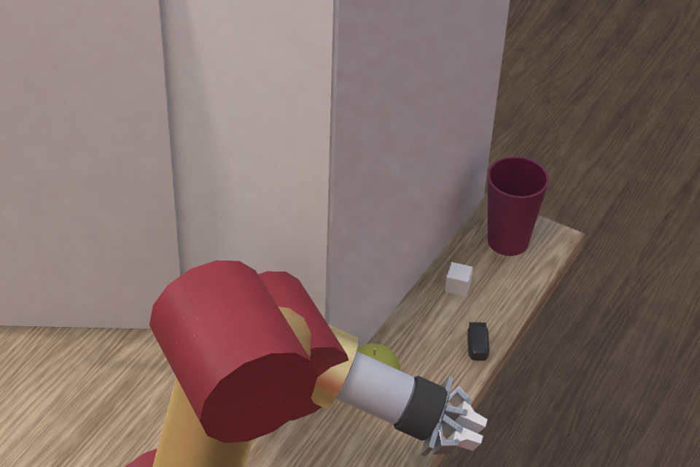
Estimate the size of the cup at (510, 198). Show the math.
True size ≈ 12.8 cm
Edges: (494, 251), (524, 157)
Size in pixels = √((524 − 494)² + (251 − 157)²) = 99 px
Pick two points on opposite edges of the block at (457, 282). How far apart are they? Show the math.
True size ≈ 3.7 cm
Edges: (455, 293), (462, 264)
Size in pixels = √((462 − 455)² + (293 − 264)²) = 30 px
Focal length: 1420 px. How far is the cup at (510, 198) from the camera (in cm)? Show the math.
Distance from the camera = focal length × true size / size in pixels = 1420 × 12.8 / 99 = 183.6 cm
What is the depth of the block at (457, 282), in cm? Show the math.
Distance from the camera = focal length × true size / size in pixels = 1420 × 3.7 / 30 = 175.1 cm
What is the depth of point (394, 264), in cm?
169.1
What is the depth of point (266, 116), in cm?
141.2
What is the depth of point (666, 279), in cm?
309.6
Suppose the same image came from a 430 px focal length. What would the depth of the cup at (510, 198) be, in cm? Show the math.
Distance from the camera = focal length × true size / size in pixels = 430 × 12.8 / 99 = 55.6 cm
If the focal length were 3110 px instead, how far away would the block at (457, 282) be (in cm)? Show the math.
Distance from the camera = focal length × true size / size in pixels = 3110 × 3.7 / 30 = 383.6 cm
